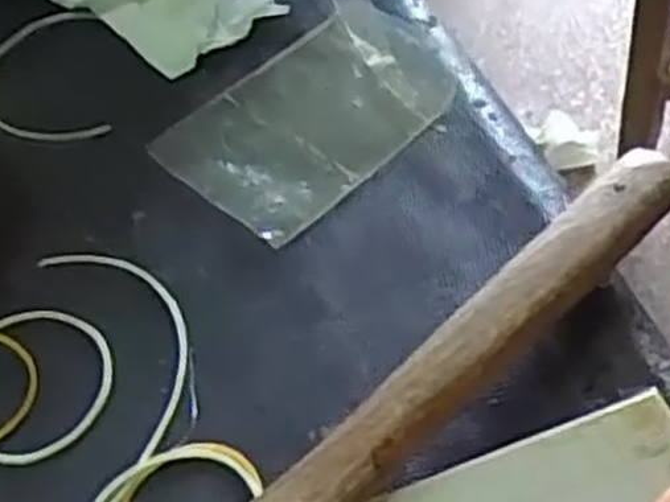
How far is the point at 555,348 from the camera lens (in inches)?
12.42

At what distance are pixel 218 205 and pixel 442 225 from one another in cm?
8.0

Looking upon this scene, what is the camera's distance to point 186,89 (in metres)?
0.410

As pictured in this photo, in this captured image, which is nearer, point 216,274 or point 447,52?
point 216,274

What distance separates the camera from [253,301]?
0.348 metres

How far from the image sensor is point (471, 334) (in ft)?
0.961

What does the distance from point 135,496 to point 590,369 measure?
14.0cm

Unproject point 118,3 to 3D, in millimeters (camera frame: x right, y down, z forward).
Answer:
(-89, -102, 431)

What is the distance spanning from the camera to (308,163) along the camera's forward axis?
1.256 ft

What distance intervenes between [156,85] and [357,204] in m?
0.102

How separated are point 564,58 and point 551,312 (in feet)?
4.088

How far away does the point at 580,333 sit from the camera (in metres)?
0.317

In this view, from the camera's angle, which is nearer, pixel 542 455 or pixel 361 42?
pixel 542 455

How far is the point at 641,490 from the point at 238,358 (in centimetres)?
13.2

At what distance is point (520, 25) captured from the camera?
5.067ft

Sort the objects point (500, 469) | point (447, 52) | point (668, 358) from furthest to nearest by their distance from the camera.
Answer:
point (447, 52), point (668, 358), point (500, 469)

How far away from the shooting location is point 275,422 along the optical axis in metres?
0.314

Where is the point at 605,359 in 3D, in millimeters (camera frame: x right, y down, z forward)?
(82, 33, 312)

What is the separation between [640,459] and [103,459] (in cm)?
15.6

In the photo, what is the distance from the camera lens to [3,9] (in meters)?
0.449

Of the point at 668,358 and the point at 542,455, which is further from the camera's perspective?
the point at 668,358

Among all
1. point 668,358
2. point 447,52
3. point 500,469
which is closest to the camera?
point 500,469

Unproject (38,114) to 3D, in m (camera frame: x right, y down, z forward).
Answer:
(-0.116, -0.054, 0.411)
